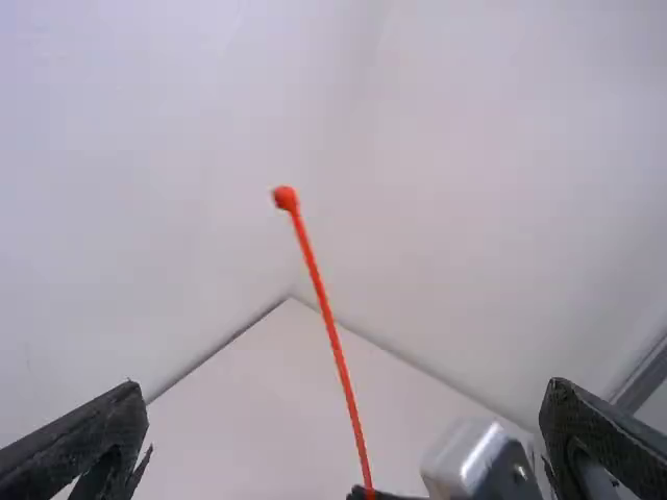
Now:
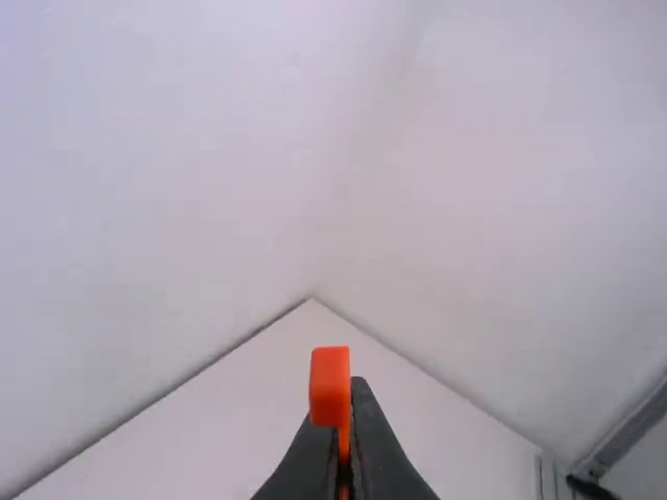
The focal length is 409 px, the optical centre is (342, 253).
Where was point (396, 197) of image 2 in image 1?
[370, 187]
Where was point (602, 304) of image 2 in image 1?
[587, 283]
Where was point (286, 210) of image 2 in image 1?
[252, 209]
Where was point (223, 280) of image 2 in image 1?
[189, 288]
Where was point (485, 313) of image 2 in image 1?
[469, 300]
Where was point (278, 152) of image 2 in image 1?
[236, 148]
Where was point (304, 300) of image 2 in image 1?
[283, 299]
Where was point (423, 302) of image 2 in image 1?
[406, 294]
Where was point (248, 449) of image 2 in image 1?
[228, 463]
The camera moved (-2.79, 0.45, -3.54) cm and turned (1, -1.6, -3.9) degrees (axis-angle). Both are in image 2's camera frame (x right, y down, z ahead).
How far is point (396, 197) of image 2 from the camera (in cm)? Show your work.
Same point in image 1: (370, 187)
Lens distortion: small
Corrected for the turn = (370, 187) rotated by (-1, 1.6, 3.9) degrees = (386, 197)
Disparity in x = 386 - 396 = -10 px
Pixels from centre = 386 - 342 = 44 px
Depth = (focal length * move right - pixels from centre * move ahead) / disparity = (409 * (-2.79) - 44 * (-3.54)) / (-10) = (-1141.11 - (-155.76)) / (-10) = -985.35 / (-10) = 98.5 cm
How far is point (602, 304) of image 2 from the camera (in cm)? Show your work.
Same point in image 1: (587, 283)
Lens distortion: small
Corrected for the turn = (587, 283) rotated by (-1, 1.6, 3.9) degrees = (600, 308)
Disparity in y = 308 - 304 = 4 px, too small to triangulate
Depth ≈ 85.9 cm
